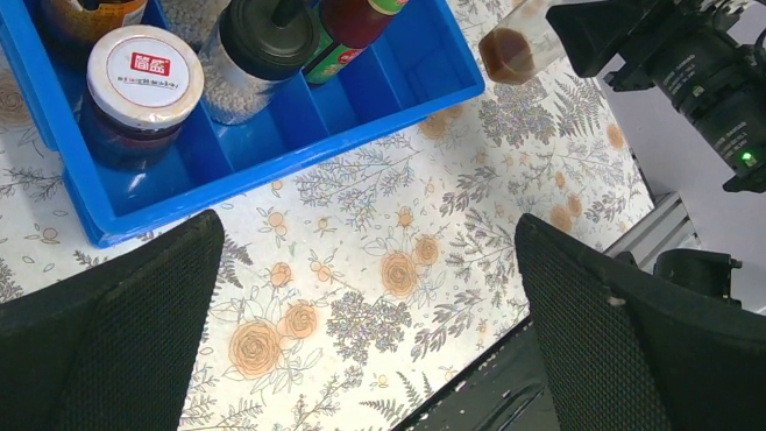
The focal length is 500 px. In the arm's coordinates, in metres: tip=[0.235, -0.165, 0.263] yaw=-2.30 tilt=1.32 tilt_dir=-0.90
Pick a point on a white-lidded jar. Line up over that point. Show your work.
White-lidded jar: pixel (143, 93)
Going straight down, the gripper lands at: (171, 301)
Offset right in the image: about -0.053 m
Offset up in the image: about 0.099 m
Image right, in the arm's axes = (cos(yaw), sin(yaw)) = (cos(-2.30), sin(-2.30)) = (-0.666, -0.746)
Image up, in the arm's axes = (-sin(yaw), cos(yaw)) = (0.746, -0.666)
Move = offset right * image right + offset up * image up = -0.053 * (-0.666, -0.746) + 0.099 * (0.746, -0.666) = (0.109, -0.026) m
Goal = tip + move = (0.235, -0.165) + (0.109, -0.026) = (0.344, -0.191) m
Distance to move = sqrt(0.109^2 + (-0.026)^2) = 0.112 m
Lined up already (within 0.02 m)? 0.112 >= 0.02, so no
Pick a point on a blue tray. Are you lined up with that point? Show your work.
Blue tray: pixel (413, 75)
Going straight down, the gripper lands at: (171, 301)
Offset right in the image: about 0.199 m
Offset up in the image: about 0.240 m
Image right, in the arm's axes = (cos(yaw), sin(yaw)) = (cos(-2.30), sin(-2.30)) = (-0.666, -0.746)
Image up, in the arm's axes = (-sin(yaw), cos(yaw)) = (0.746, -0.666)
Move = offset right * image right + offset up * image up = 0.199 * (-0.666, -0.746) + 0.240 * (0.746, -0.666) = (0.047, -0.308) m
Goal = tip + move = (0.235, -0.165) + (0.047, -0.308) = (0.282, -0.473) m
Distance to move = sqrt(0.047^2 + (-0.308)^2) = 0.312 m
Lined up (within 0.02 m)? 0.312 >= 0.02, so no
